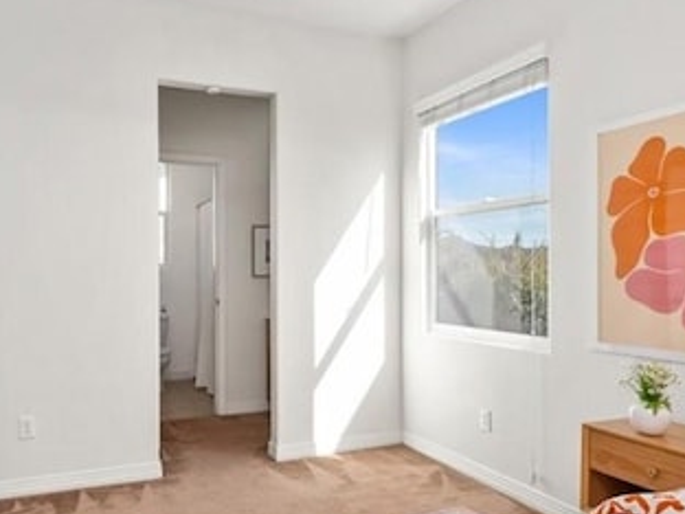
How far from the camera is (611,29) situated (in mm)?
2809

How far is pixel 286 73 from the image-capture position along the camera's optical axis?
379 cm

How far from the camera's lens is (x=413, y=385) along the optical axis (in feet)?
13.2

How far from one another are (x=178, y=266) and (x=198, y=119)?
7.53 ft

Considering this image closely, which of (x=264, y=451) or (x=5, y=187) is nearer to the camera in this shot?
(x=5, y=187)

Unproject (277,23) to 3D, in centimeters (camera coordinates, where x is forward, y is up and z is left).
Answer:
(376, 144, 43)

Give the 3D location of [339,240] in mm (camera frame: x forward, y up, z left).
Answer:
(3933, 100, 51)

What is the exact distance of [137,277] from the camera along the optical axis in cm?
328

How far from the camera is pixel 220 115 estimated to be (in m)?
4.92

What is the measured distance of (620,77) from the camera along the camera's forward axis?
9.09 ft

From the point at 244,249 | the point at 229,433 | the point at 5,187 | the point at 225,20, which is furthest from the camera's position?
the point at 244,249

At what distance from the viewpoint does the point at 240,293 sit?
5.09 m

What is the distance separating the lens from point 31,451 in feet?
9.71

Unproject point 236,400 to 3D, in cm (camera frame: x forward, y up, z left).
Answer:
(497, -122, 92)

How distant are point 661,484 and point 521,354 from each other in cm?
115

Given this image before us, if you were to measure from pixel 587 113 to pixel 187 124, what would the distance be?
3.04m

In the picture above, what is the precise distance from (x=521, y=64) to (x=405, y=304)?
5.35 feet

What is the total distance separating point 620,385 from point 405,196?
6.14ft

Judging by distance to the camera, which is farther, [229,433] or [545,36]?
[229,433]

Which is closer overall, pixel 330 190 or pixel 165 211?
pixel 330 190

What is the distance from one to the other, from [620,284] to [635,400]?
0.49m

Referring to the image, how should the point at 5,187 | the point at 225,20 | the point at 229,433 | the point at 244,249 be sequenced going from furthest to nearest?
the point at 244,249 > the point at 229,433 > the point at 225,20 > the point at 5,187

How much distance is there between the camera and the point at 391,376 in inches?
162
